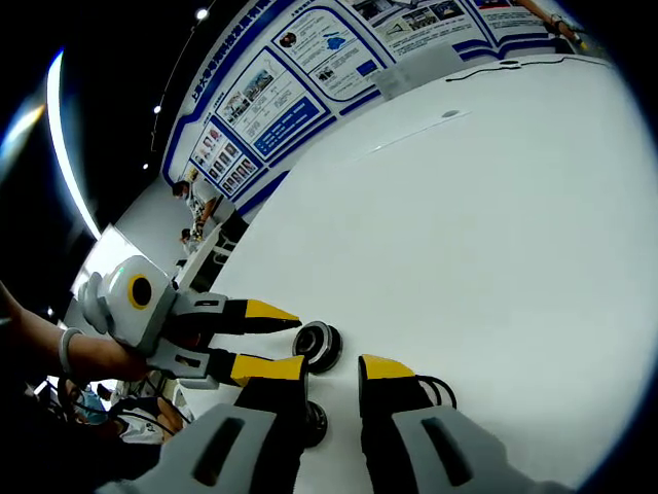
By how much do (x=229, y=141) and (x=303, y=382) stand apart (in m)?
3.142

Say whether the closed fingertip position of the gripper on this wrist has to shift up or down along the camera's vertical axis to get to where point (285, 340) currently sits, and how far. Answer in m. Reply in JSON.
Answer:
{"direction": "down", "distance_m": 0.032}

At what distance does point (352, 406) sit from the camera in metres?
0.126

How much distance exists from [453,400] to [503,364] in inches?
1.37

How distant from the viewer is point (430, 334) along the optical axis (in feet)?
0.422

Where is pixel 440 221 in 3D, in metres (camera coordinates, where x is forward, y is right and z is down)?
(0.186, 0.101, -0.030)

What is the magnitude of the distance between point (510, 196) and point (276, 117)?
2.559m

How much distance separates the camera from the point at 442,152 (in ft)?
0.840

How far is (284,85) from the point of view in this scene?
1723mm

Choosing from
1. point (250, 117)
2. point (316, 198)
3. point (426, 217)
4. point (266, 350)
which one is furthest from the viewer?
point (250, 117)

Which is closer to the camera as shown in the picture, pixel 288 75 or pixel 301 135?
pixel 288 75

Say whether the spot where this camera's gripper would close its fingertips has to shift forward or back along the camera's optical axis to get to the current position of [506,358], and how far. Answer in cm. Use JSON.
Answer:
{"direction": "back", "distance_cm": 4.2}

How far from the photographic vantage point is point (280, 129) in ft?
7.126

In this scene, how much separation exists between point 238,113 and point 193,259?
1.792m

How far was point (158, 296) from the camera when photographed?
0.140 m

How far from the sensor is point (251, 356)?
0.140 m

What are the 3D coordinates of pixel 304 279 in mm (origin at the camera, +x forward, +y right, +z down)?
(274, -36, 32)

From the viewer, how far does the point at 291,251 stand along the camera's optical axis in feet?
1.167

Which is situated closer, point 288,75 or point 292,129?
point 288,75

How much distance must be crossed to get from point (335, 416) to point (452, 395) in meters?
0.085

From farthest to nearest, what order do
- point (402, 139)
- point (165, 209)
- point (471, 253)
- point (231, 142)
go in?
point (165, 209)
point (231, 142)
point (402, 139)
point (471, 253)

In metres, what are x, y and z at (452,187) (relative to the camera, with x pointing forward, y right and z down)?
(0.202, 0.129, -0.071)

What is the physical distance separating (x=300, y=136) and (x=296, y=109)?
34.0 centimetres

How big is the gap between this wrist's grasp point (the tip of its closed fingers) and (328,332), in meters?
0.040

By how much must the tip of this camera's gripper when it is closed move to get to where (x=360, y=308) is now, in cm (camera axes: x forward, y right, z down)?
(6.0, 2.0, -1.4)

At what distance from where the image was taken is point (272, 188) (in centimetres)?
293.9
